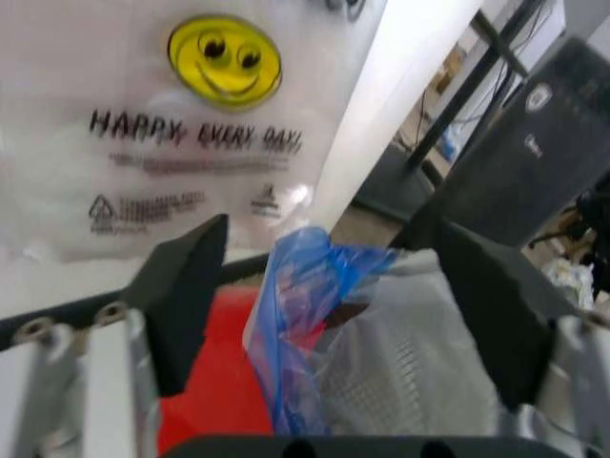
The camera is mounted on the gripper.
Query: I want to know how far the spot at (432, 26) is from the camera. Reply in plain English.
Result: Relative to the camera, the spot at (432, 26) sits at a depth of 513 mm.
Query: The spot at (274, 93) or the spot at (377, 238): which one is farther away from the camera? Reply in plain English.
Result: Comparing the spot at (274, 93) with the spot at (377, 238), the object at greater depth is the spot at (377, 238).
Query: How far off is the spot at (247, 51) from whoever took this picture? Reply in plain English.
Result: From where the picture was taken, the spot at (247, 51) is about 284 mm away.
Query: So which is further, the spot at (171, 32) or the spot at (465, 93)? Reply in plain English.
Result: As for the spot at (171, 32) and the spot at (465, 93), the farther away is the spot at (465, 93).
Query: Depth reading at the spot at (247, 74)? Reply in plain English.
Result: From where the picture was taken, the spot at (247, 74) is about 297 mm away.
Query: what is distance between the spot at (274, 93) and the spot at (247, 74)
Reply in plain English.
Result: In the real scene, the spot at (274, 93) and the spot at (247, 74) are separated by 39 mm, point to point.
